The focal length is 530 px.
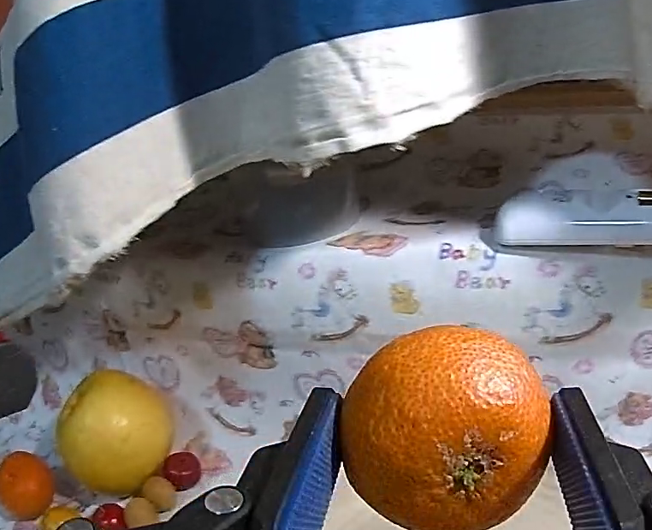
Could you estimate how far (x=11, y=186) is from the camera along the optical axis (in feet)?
0.99

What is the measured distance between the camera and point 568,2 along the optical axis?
237 mm

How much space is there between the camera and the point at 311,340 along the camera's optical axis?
311 millimetres

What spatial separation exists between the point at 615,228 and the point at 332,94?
0.469 ft

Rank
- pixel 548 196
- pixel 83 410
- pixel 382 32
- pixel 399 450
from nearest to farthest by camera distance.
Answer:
pixel 399 450, pixel 382 32, pixel 548 196, pixel 83 410

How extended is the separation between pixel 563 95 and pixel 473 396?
0.32 meters

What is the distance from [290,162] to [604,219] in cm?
14.8

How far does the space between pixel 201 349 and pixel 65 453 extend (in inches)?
4.79

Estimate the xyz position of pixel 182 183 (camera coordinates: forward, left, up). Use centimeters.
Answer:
(25.9, 7.4, 4.0)

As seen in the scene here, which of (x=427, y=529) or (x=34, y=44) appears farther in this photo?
(x=34, y=44)

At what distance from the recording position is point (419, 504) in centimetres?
9.7

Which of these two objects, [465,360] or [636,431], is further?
[636,431]

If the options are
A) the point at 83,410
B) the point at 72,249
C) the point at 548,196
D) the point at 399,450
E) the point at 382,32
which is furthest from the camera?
the point at 83,410

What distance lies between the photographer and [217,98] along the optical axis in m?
0.26

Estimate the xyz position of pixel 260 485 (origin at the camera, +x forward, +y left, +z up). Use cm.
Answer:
(8.9, 1.3, -4.0)

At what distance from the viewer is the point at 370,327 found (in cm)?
29.1

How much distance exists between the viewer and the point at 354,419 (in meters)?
0.11

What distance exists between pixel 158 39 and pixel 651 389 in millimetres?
321

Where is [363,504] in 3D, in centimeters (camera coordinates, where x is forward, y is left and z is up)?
(27.7, -1.6, -13.6)

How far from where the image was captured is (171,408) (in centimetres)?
38.6

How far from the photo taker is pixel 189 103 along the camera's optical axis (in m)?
0.26

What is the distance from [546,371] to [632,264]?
0.257 feet

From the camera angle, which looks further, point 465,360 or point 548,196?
point 548,196
